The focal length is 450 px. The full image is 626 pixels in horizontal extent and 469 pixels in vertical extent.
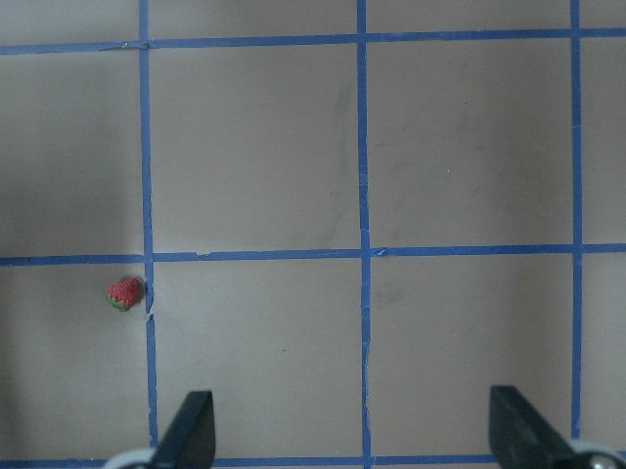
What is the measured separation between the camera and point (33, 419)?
0.52m

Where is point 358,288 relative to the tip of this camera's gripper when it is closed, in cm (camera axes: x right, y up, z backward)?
(3.8, -0.2, -35.1)

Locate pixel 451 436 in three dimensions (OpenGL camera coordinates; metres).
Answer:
(0.156, -0.229, -0.517)

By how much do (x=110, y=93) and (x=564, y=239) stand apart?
0.53 meters

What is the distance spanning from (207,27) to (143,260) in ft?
0.88

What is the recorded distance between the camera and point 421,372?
51.5cm

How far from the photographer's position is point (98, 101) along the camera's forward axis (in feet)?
1.66

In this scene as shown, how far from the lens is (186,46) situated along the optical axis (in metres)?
0.50

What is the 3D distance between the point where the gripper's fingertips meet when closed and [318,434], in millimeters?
396

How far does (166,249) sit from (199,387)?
161mm

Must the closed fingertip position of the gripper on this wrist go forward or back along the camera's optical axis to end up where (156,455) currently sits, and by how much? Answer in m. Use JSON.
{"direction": "back", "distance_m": 0.050}

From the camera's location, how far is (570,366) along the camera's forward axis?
0.51 m

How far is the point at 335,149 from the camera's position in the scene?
0.51m

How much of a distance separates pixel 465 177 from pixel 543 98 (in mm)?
122

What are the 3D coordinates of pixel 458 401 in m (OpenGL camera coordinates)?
(0.163, -0.188, -0.515)

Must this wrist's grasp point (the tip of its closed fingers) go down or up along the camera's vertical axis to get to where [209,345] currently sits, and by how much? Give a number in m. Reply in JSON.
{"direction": "down", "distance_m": 0.067}

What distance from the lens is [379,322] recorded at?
0.51 m

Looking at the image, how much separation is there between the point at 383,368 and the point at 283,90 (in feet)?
1.09

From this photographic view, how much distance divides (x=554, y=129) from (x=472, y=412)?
331 millimetres

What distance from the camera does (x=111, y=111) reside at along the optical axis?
1.663 ft

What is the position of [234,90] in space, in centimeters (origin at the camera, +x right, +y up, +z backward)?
(-8.9, 16.2, -50.5)

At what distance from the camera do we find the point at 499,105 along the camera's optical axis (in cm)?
50.2
